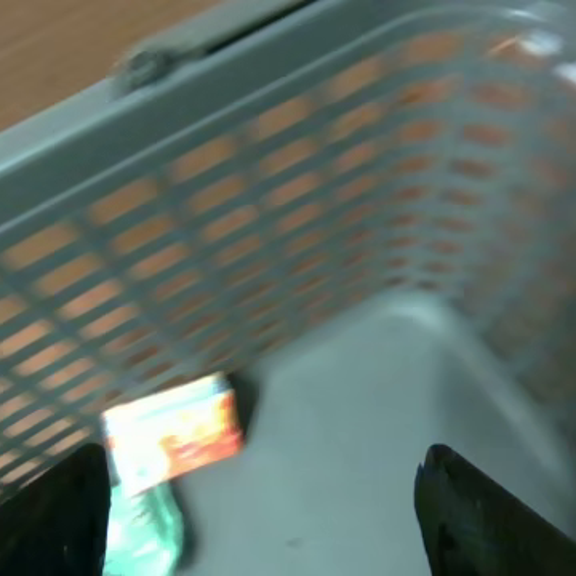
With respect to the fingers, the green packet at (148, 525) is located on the left.
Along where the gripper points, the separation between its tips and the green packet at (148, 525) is 15 cm.
